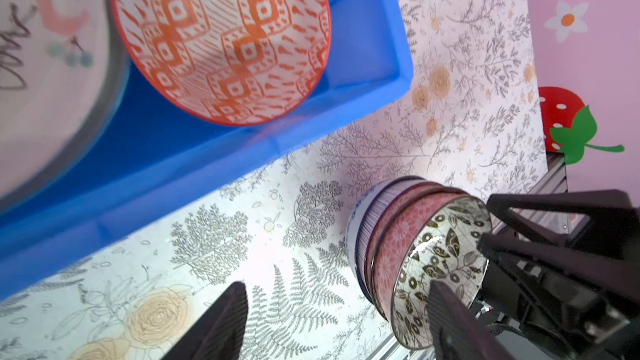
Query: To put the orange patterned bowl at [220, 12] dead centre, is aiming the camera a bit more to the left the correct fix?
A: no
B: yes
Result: B
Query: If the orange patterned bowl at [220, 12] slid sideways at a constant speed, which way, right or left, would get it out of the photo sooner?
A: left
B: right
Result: A
